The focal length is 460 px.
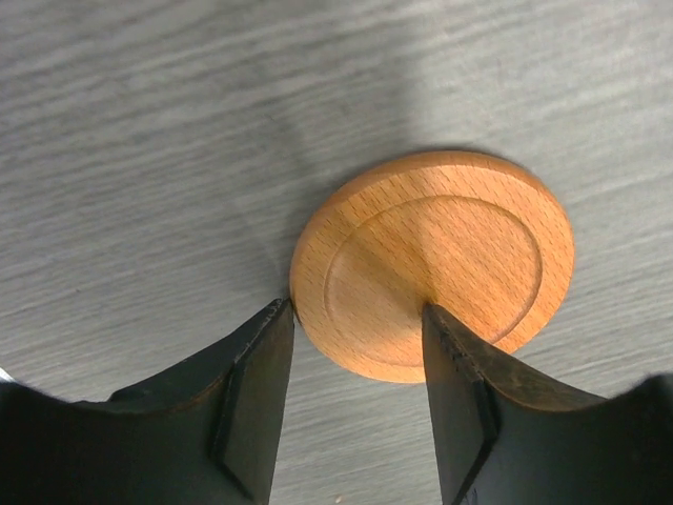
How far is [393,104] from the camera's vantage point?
116mm

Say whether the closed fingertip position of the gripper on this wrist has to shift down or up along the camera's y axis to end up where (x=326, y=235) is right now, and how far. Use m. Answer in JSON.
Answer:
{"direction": "up", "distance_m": 0.024}

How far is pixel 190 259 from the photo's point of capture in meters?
0.142

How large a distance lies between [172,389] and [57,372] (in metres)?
0.118

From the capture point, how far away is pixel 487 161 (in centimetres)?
12.2

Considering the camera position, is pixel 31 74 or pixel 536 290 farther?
pixel 536 290

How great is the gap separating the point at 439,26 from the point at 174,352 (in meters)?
0.135

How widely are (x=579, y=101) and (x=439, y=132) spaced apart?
0.038 meters

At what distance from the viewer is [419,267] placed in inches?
5.50

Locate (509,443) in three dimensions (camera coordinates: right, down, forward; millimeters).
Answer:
(23, 26, 60)

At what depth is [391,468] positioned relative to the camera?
0.216 metres

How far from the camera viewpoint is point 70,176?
125mm

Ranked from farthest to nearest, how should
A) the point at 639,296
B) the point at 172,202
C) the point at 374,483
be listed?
the point at 374,483 → the point at 639,296 → the point at 172,202

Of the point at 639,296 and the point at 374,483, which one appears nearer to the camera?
the point at 639,296

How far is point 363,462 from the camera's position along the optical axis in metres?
0.212

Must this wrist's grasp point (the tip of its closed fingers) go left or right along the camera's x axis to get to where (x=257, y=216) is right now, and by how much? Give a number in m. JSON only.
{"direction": "left", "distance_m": 0.029}

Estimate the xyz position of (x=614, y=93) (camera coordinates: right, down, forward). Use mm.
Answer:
(74, -42, 116)

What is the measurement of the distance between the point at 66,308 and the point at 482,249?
0.134 meters

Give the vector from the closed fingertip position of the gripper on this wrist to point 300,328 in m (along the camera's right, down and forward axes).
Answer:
(-0.019, 0.008, 0.012)

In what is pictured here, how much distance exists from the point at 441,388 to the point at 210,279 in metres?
0.079

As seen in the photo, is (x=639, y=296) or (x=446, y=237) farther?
(x=639, y=296)

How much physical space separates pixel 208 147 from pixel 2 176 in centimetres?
5.5

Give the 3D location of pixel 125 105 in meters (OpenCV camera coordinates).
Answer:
(-0.052, -0.036, 0.115)

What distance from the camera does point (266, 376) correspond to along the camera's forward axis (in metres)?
0.109

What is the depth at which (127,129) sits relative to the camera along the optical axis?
118 mm

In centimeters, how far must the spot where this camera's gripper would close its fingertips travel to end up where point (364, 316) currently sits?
0.4

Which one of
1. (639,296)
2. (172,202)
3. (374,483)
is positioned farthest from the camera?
(374,483)
